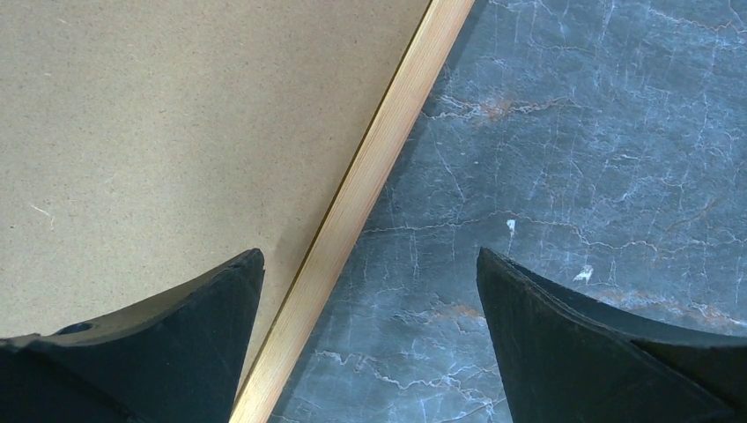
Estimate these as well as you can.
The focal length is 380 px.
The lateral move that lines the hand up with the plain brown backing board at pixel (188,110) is 77 millimeters to the left.
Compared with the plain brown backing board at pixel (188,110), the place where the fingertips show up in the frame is lower.
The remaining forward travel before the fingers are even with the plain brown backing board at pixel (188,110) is 55 millimeters.
